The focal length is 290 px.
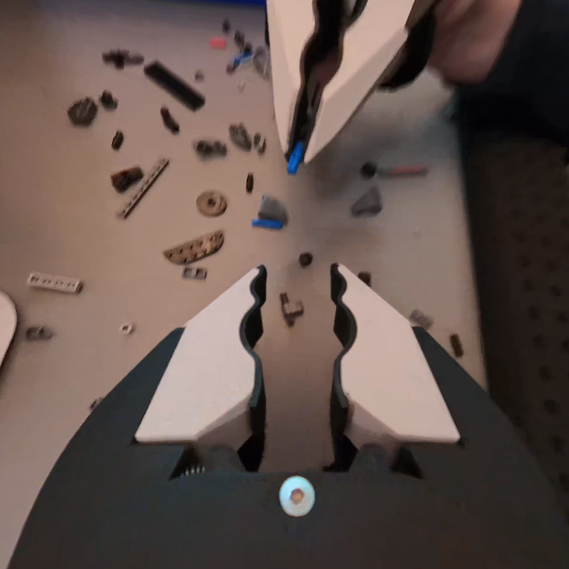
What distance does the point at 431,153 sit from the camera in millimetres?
278

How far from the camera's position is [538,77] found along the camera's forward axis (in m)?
0.234

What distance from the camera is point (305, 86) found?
0.416 feet

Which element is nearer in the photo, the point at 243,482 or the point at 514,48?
the point at 243,482

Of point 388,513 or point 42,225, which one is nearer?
point 388,513

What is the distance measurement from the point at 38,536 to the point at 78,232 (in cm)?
22.4

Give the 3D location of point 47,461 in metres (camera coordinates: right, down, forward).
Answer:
(-0.138, 0.105, 0.171)

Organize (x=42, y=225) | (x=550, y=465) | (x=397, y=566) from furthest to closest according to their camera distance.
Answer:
(x=42, y=225) > (x=550, y=465) > (x=397, y=566)

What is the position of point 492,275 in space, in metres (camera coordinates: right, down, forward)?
(0.165, -0.007, 0.217)

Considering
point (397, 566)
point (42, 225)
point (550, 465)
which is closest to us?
point (397, 566)

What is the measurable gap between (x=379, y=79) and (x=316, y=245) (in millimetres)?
121

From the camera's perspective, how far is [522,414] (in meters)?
0.176

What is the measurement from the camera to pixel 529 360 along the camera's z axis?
0.186m

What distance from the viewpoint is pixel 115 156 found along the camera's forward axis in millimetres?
253

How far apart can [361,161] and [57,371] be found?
0.941 ft

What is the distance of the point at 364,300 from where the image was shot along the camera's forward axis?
105 mm

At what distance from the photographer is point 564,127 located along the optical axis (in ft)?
0.830

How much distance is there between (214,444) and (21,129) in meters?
0.322

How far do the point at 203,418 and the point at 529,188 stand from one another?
0.315 meters

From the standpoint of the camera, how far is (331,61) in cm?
16.6

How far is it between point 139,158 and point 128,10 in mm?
193

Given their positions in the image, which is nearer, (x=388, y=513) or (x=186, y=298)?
(x=388, y=513)

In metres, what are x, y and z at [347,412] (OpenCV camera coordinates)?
(0.016, 0.031, 0.067)
